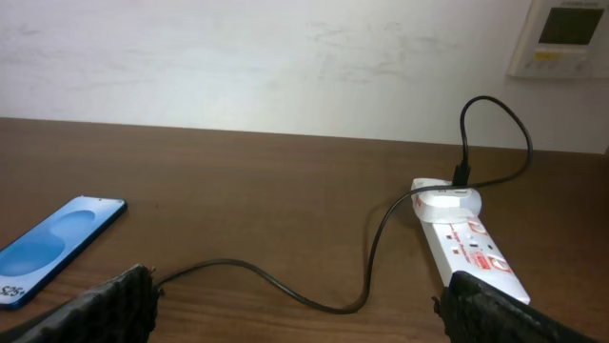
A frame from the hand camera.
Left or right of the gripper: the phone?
Left.
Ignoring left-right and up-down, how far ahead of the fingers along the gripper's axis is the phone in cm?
18.1 centimeters.
